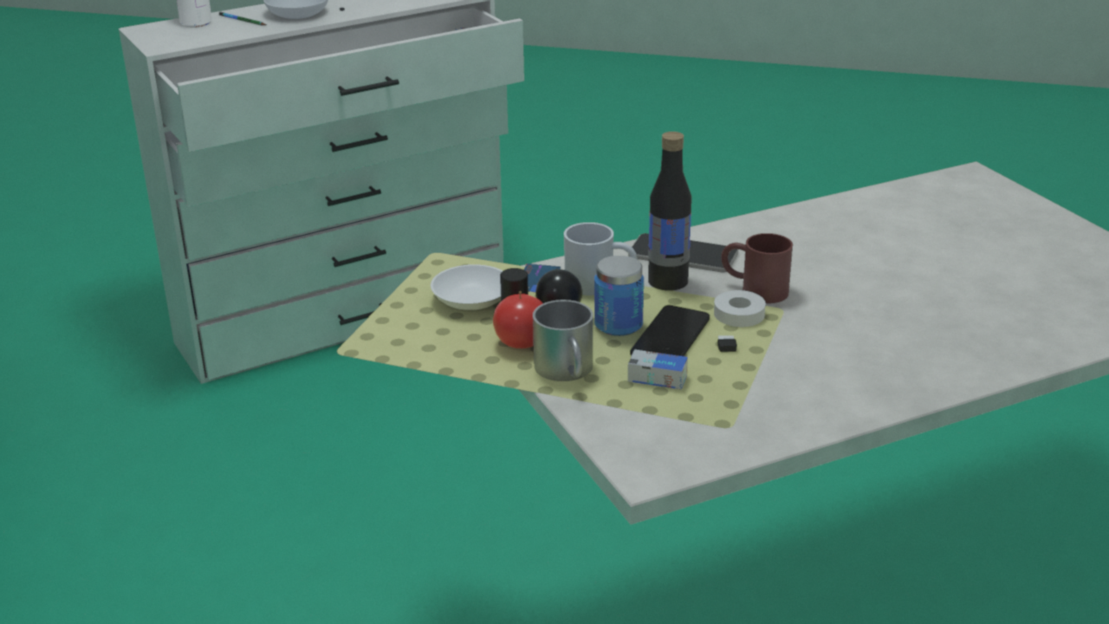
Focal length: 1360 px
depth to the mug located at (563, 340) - 1.75 m
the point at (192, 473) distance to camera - 2.62 m
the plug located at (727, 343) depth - 1.83 m
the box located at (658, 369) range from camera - 1.75 m
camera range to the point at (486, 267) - 2.00 m
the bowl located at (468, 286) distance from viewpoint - 2.00 m
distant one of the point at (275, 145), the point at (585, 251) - the point at (275, 145)
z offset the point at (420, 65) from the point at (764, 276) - 0.74 m
